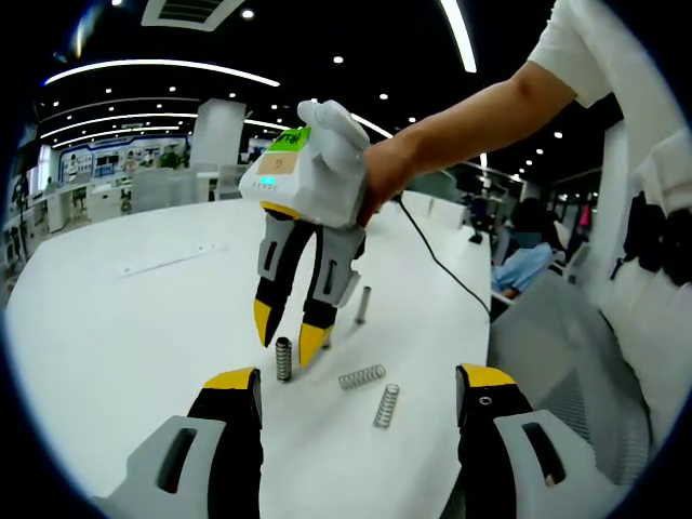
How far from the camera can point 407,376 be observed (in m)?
0.253

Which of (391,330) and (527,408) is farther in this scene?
(391,330)

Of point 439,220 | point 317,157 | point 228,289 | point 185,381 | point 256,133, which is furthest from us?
point 256,133

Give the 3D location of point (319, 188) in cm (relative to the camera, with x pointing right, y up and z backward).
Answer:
(-2.0, 4.2, -12.3)

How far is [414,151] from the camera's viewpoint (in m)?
0.194

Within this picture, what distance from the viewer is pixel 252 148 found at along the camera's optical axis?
17.554ft

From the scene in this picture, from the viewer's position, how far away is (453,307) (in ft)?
1.422

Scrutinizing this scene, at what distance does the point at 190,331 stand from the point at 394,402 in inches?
10.59

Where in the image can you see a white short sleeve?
[589,49]

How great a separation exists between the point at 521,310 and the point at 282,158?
434 millimetres

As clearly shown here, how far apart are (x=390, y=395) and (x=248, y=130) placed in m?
6.806

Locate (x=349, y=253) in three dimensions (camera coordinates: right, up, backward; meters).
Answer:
(-0.004, 0.007, -0.175)

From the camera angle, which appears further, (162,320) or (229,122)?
(229,122)

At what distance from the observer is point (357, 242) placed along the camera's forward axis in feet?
0.572

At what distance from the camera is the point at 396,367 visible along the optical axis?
0.267m

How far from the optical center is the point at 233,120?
14.186ft

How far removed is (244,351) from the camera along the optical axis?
9.44 inches

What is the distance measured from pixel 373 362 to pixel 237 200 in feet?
3.575
